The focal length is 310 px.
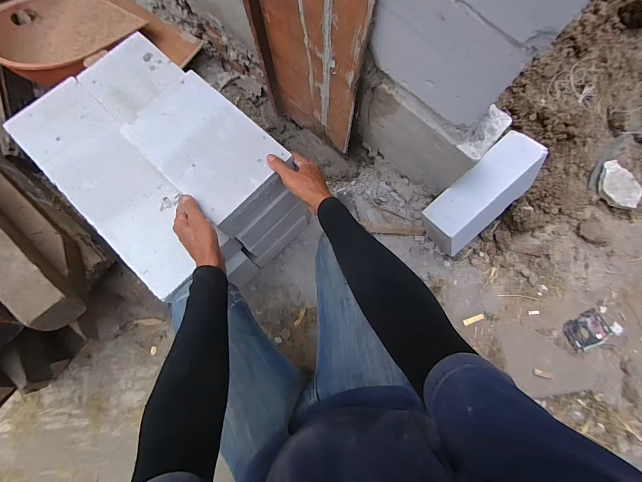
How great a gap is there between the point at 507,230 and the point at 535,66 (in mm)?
456

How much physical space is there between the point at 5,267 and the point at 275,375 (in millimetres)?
534

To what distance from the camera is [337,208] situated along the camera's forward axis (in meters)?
0.492

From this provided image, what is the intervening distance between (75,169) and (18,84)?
612mm

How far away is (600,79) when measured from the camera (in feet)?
2.829

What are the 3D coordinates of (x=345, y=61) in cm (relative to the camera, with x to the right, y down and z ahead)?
(4.7, -34.7, 59.3)

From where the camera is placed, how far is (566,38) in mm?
829

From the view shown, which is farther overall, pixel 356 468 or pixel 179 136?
pixel 179 136

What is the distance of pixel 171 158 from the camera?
578 millimetres

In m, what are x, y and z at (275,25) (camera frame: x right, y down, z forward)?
(-0.097, -0.461, 0.657)

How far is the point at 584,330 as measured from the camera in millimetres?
799

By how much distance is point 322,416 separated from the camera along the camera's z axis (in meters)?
0.466

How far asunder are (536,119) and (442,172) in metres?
0.415

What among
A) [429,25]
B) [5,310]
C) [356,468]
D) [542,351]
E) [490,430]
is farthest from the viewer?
[542,351]

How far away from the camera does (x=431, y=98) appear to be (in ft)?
1.788

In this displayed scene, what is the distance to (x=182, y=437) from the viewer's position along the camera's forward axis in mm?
346

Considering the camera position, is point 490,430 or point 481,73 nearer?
point 490,430

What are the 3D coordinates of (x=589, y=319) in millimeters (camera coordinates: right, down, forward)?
(705, 205, 804)

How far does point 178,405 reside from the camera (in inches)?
14.43

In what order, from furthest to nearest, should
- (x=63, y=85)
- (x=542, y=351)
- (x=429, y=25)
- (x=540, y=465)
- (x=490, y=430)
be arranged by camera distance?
(x=542, y=351) → (x=63, y=85) → (x=429, y=25) → (x=490, y=430) → (x=540, y=465)

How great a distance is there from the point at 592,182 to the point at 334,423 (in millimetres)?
963

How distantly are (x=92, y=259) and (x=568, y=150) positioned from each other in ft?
4.311

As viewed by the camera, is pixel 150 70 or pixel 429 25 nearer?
pixel 429 25
